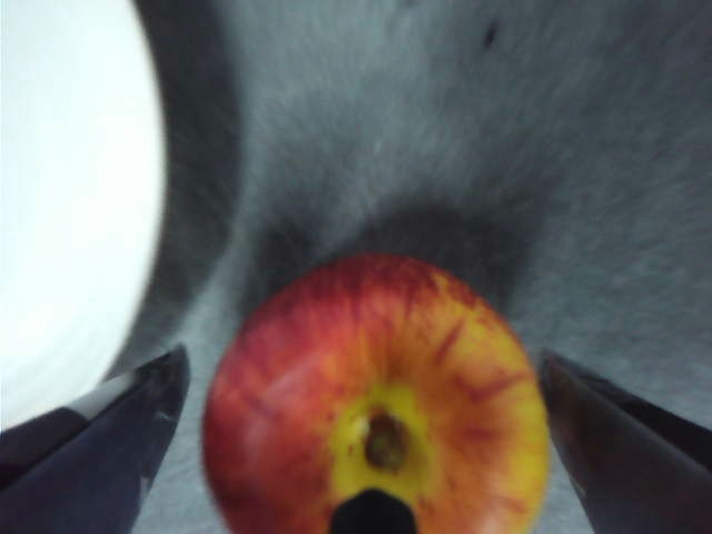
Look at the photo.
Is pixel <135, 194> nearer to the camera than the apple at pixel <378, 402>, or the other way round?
apple at pixel <378, 402>
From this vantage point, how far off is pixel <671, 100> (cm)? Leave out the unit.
14.3
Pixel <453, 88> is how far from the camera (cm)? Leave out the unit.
14.3
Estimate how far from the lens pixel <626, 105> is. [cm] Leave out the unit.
14.3
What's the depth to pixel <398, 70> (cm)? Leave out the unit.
14.3
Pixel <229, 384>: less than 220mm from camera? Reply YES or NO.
YES.
